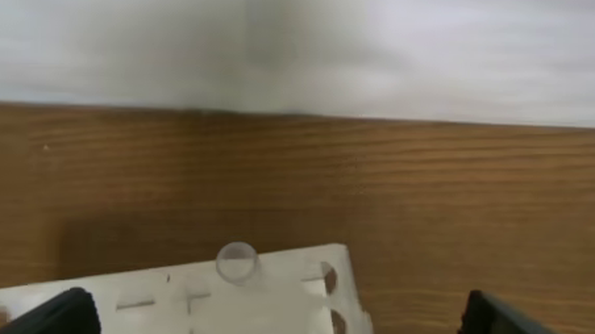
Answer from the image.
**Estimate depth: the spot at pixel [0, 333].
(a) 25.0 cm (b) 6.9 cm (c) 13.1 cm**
b

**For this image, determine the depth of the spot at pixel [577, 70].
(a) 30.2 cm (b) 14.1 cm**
a

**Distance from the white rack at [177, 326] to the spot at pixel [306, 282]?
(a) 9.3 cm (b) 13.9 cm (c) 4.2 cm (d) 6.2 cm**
d

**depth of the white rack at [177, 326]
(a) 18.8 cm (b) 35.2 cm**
a

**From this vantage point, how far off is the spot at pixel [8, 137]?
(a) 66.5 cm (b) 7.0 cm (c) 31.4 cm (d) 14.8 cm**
c

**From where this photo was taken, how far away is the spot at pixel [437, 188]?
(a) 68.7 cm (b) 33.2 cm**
b

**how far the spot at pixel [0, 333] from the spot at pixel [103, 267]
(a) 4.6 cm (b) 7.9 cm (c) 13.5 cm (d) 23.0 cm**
d

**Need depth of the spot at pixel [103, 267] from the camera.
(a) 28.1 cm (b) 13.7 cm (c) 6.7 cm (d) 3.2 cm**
a

